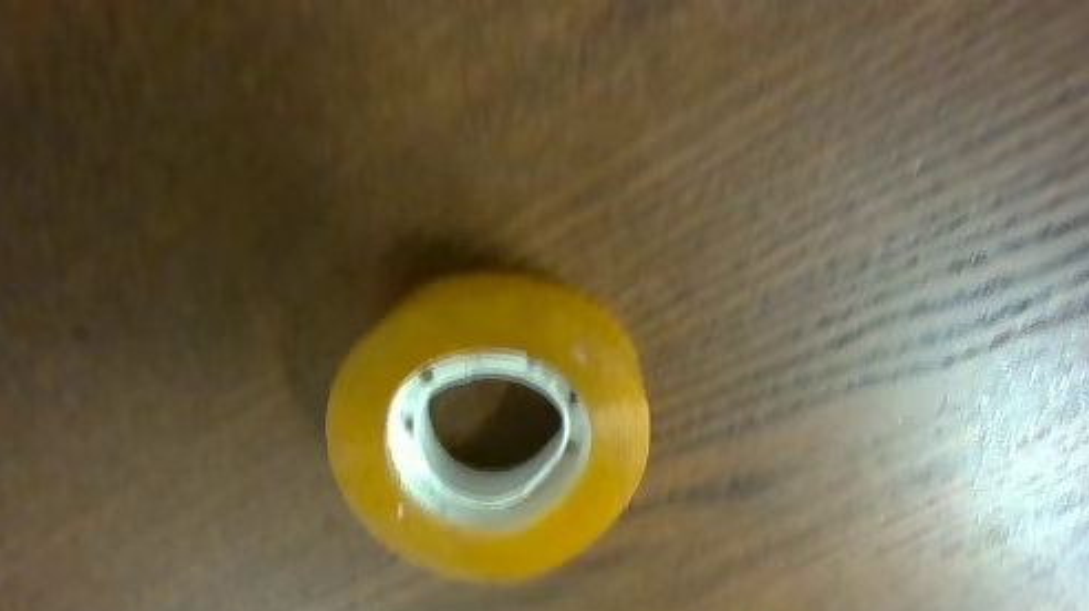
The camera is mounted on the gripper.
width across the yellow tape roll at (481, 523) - 5 cm
